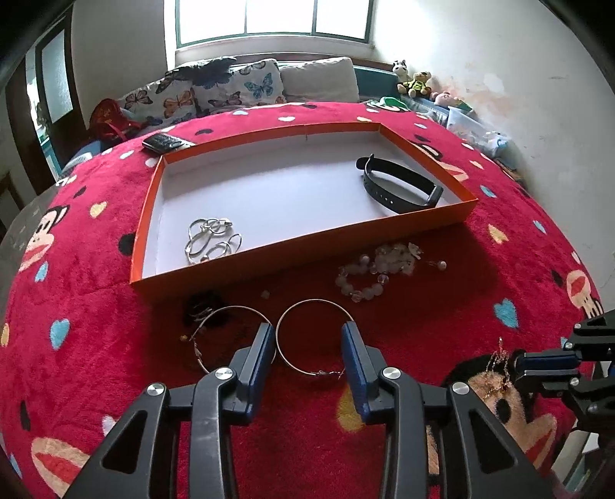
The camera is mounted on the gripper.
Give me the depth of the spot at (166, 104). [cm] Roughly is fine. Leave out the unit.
104
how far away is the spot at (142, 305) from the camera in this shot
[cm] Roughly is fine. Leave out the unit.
14
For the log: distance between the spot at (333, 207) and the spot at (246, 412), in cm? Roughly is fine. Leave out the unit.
18
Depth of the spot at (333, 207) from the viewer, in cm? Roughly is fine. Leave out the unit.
20
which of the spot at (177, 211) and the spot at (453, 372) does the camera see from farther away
spot at (177, 211)
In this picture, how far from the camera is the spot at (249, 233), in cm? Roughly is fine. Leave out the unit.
18
